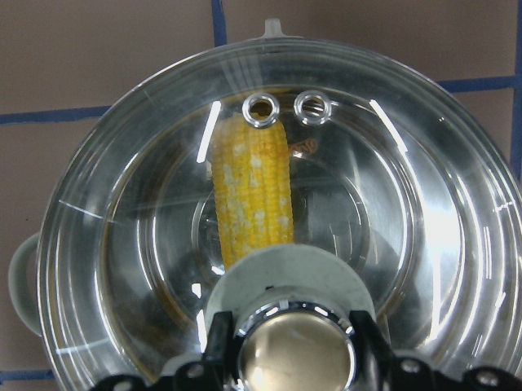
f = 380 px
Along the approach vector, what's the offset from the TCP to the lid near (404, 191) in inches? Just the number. 3.8
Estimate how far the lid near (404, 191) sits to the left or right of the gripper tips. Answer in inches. right 3.2
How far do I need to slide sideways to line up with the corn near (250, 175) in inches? left 0.7
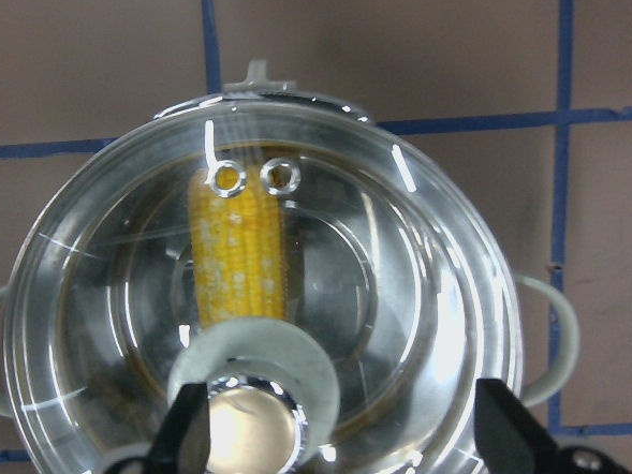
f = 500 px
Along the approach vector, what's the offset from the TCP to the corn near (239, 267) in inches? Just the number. 4.1
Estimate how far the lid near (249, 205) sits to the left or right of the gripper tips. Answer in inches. left 1.6
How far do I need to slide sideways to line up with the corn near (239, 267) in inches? left 1.8
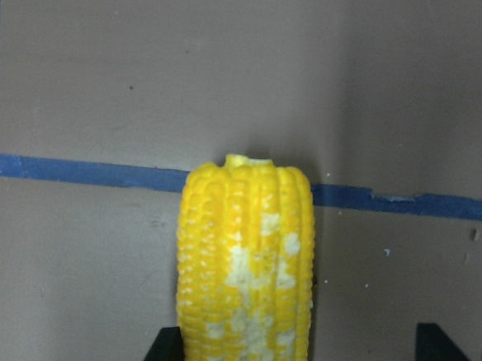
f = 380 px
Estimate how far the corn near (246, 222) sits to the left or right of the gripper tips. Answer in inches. left 0.7
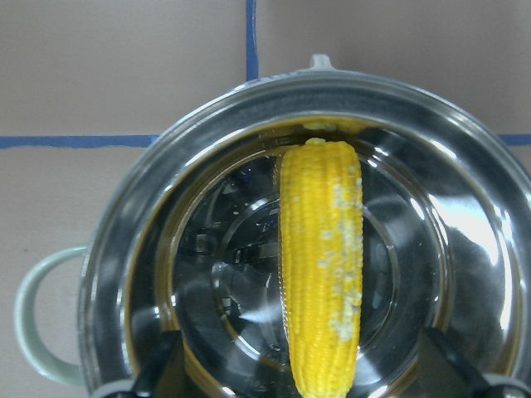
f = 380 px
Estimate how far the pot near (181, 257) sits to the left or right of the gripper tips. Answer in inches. left 2.7
